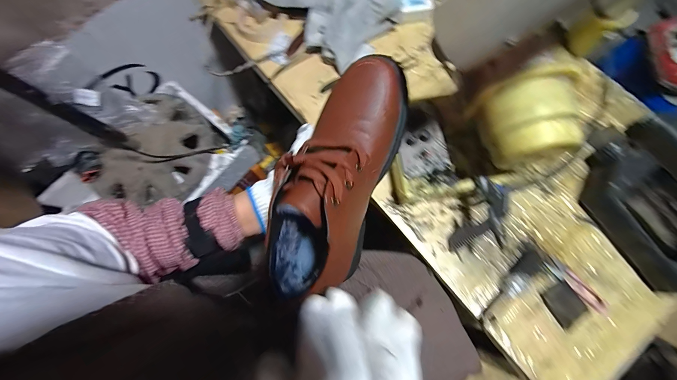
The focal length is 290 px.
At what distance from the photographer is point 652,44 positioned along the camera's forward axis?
72.7 cm

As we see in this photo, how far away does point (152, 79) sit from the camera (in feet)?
2.428

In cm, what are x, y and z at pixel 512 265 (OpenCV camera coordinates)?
(27.4, 11.9, 46.2)

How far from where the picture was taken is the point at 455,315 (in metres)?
0.455

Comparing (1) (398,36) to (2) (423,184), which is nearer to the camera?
(2) (423,184)

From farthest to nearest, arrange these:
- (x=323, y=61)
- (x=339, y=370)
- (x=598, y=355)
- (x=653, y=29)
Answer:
(x=653, y=29), (x=323, y=61), (x=598, y=355), (x=339, y=370)

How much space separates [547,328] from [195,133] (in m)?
0.767

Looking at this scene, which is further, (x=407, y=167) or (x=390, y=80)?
(x=407, y=167)

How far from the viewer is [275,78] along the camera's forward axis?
0.564 m

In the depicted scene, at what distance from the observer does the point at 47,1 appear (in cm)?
52.3

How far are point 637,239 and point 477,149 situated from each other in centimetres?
26.7

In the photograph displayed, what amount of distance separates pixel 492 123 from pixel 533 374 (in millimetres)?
362

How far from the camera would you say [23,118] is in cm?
57.7

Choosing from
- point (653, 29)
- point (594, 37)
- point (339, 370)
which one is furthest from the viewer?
point (653, 29)

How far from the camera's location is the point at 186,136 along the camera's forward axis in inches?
26.53

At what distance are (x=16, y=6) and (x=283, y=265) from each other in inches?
26.41

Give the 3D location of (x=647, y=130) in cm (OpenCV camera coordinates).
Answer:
(51.7, -10.0, 49.0)

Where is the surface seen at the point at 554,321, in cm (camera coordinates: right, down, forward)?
(32.6, 19.8, 44.0)

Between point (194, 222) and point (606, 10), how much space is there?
477 millimetres

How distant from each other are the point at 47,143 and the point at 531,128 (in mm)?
843

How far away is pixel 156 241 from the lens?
1.075ft

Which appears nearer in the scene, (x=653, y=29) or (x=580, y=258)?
(x=580, y=258)

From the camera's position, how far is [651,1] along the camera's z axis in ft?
3.919
